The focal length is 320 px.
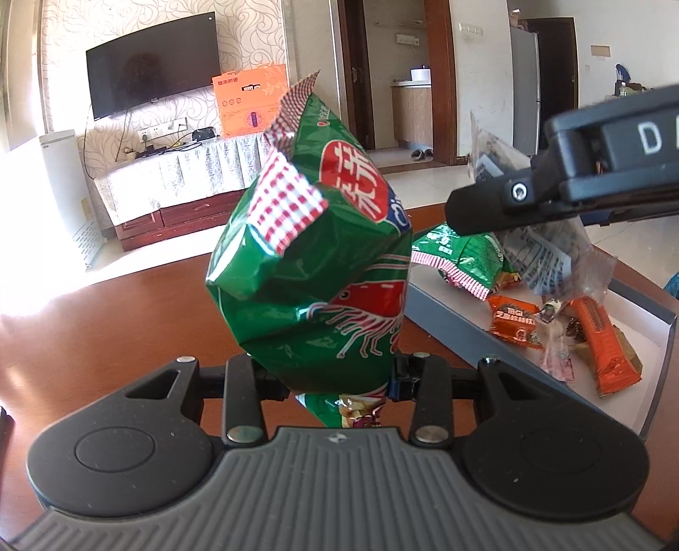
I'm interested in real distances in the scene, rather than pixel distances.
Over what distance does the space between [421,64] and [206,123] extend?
2799 mm

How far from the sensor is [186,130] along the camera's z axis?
1837 millimetres

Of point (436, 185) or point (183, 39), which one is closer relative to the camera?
point (183, 39)

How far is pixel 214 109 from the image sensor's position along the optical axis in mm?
1843

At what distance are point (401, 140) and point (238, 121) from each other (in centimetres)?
234.9

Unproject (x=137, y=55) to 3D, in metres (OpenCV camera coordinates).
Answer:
(-1.312, -1.369, 1.400)

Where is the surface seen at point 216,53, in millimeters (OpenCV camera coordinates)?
(-799, -1381, 1607)

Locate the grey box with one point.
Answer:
(446,325)

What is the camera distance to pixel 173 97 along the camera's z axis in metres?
1.703

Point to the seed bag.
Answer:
(548, 250)

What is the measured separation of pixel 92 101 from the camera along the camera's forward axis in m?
1.413

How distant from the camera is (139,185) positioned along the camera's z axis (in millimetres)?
1534

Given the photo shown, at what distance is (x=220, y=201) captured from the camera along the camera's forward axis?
1.755m

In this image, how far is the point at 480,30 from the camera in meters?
2.120

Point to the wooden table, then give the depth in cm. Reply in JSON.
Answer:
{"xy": [106, 322], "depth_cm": 29.7}

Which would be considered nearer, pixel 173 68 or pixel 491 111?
pixel 173 68

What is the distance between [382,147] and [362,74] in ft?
3.034

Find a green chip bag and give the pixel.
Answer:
(314,274)

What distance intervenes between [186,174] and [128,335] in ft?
5.223

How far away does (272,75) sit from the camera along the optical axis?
1.468 metres
